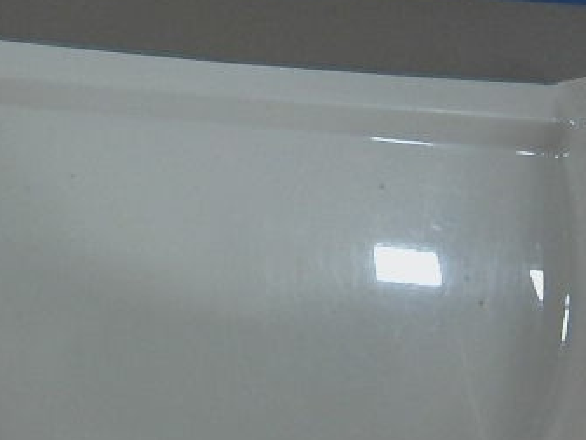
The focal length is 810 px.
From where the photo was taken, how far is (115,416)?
0.201m

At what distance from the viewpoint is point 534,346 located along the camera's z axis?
9.04 inches

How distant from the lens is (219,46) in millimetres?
264

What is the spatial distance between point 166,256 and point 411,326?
0.070 metres

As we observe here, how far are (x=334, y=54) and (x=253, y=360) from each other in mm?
111

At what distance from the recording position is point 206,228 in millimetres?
230

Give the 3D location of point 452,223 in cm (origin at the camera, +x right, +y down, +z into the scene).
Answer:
(4.7, 0.1, 24.4)

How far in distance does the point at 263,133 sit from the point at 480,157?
6.8cm

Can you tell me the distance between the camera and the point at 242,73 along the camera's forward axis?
257mm

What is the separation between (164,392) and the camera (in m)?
0.206

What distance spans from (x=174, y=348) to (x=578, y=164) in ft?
0.443

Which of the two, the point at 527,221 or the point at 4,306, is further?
the point at 527,221

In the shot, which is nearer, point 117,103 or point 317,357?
point 317,357

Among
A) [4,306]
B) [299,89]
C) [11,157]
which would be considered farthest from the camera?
[299,89]

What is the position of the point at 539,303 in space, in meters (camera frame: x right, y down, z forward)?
(0.069, 0.023, 0.236)

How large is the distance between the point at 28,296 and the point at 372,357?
0.093 metres

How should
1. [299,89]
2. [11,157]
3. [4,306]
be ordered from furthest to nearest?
1. [299,89]
2. [11,157]
3. [4,306]

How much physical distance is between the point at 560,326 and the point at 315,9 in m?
0.129

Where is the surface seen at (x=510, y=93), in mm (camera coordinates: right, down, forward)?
(70, -41, 270)

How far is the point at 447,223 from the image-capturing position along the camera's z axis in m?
0.244

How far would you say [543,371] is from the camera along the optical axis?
0.226 meters

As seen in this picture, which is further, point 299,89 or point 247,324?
point 299,89

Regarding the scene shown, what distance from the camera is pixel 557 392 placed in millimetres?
224
